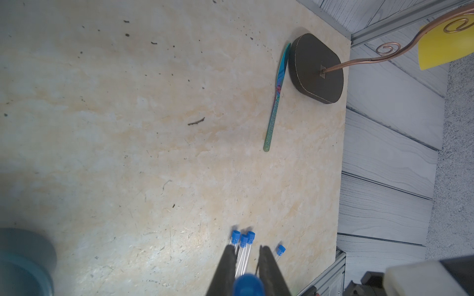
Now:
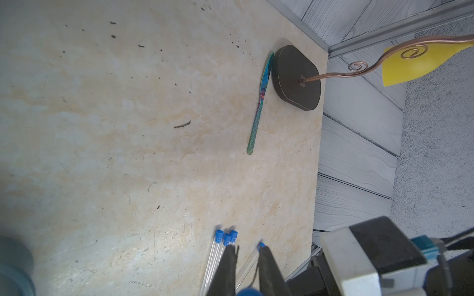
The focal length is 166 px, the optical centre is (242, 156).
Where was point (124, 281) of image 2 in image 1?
[141, 279]
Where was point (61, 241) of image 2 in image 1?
[82, 237]
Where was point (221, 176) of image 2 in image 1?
[237, 175]
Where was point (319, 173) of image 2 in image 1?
[343, 172]
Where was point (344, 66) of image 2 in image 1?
[370, 53]
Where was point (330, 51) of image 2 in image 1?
[353, 38]
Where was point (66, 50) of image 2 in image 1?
[83, 51]
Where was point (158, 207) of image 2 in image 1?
[174, 206]
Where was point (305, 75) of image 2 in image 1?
[325, 65]
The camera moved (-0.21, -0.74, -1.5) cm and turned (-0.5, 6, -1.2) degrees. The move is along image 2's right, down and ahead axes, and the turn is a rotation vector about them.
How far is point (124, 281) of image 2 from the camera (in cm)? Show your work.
In image 1: (141, 279)
Lens distortion: small, but non-square pixels can throw off triangulation
Depth by eye ≈ 23.1 cm
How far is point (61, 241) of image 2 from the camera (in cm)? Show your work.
In image 1: (82, 237)
Lens distortion: small, but non-square pixels can throw off triangulation
Depth by eye ≈ 18.5 cm
